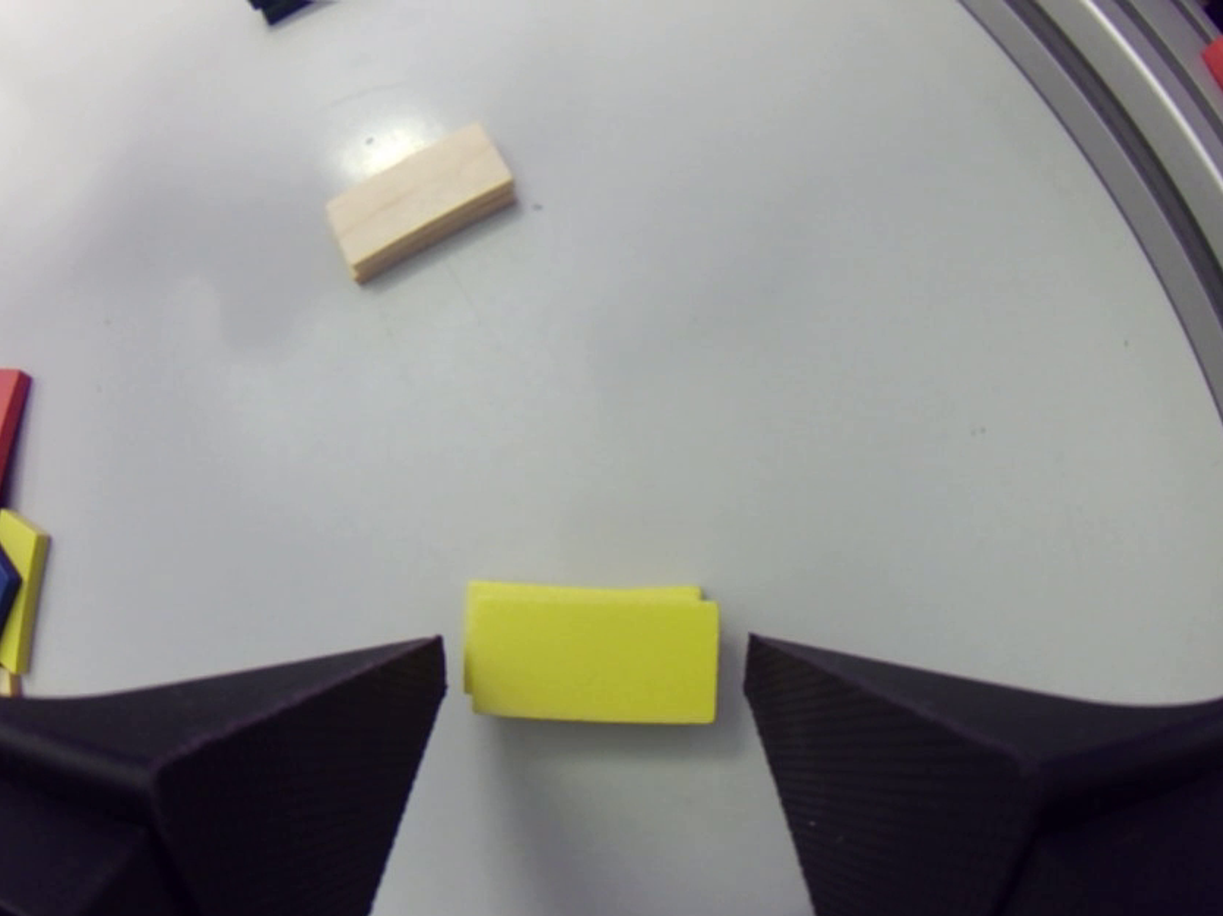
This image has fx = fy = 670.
**Looking at this photo, what's the depth of the yellow brick at (582, 661)? Measure in m. Reply in plain English.**
From the look of it, the yellow brick at (582, 661) is 0.116 m from the camera.

**The yellow brick at (582, 661) — how long is it? Measure in m. Reply in plain English.**
The estimated length of the yellow brick at (582, 661) is 0.045 m.

